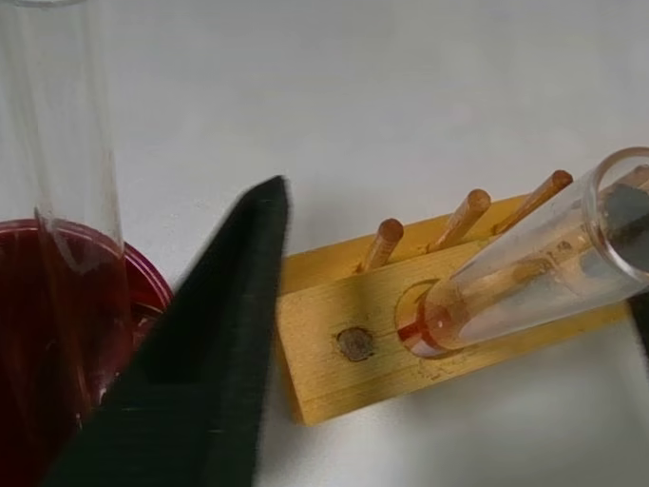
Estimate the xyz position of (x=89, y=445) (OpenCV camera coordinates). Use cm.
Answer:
(-2.7, 2.3, 7.5)

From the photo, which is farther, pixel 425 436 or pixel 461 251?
pixel 425 436

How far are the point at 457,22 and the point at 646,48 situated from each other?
0.102m

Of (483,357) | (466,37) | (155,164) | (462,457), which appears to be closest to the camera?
(483,357)

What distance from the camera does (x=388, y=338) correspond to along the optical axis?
164mm

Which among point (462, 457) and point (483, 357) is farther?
point (462, 457)

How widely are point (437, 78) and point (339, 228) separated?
0.090m

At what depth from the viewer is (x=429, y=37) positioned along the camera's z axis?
0.295 m

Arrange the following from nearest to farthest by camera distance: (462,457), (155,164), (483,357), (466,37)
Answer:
(483,357) < (462,457) < (155,164) < (466,37)

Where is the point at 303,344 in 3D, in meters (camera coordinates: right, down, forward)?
(-0.005, 0.026, 0.163)

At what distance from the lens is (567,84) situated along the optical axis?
29.0cm

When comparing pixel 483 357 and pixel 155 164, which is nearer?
pixel 483 357

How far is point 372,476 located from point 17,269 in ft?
0.477

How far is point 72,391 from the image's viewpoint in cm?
18.1

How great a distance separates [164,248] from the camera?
10.27 inches

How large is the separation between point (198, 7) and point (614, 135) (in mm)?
210

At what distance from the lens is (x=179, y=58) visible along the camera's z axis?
0.941 ft

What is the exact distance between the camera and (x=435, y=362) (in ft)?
0.536

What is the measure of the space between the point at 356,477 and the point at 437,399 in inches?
1.69

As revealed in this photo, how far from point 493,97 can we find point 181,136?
146 mm

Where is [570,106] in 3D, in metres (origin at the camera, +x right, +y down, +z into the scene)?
(0.121, -0.067, 0.287)

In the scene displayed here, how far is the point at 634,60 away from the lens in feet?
0.971

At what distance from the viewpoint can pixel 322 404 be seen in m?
0.160
